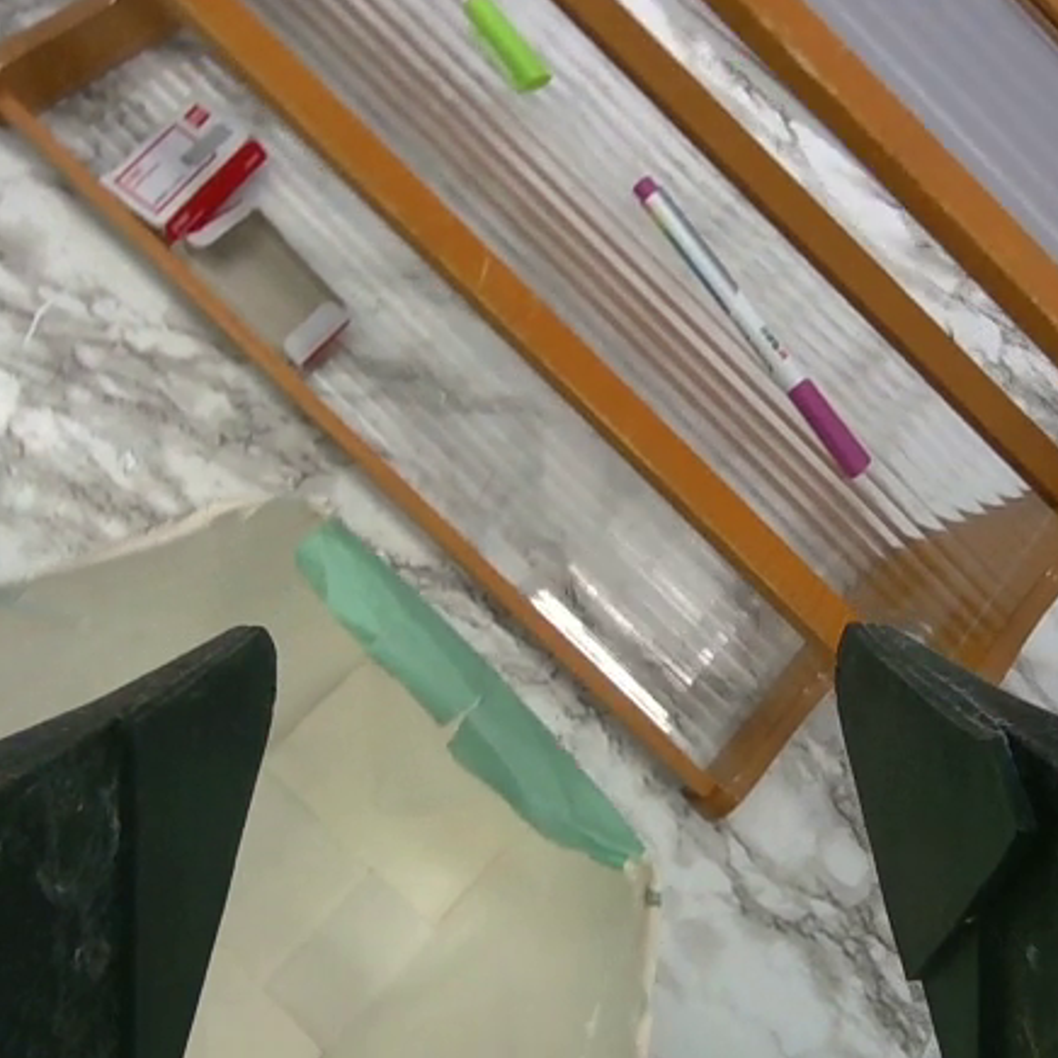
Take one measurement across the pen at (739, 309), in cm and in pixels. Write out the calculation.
Physical span ≈ 14.2 cm
Opposite edges: (643, 180), (861, 472)
Span in pixels = √((861 − 643)² + (472 − 180)²) = 364 px
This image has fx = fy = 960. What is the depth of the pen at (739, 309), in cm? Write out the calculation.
Depth = focal length × physical span ÷ span in pixels = 960 × 14.2 ÷ 364 = 37.5 cm
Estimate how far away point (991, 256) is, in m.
0.237
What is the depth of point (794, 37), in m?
0.234
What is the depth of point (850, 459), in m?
0.374
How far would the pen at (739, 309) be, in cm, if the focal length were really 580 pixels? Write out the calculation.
Depth = focal length × physical span ÷ span in pixels = 580 × 14.2 ÷ 364 = 22.6 cm
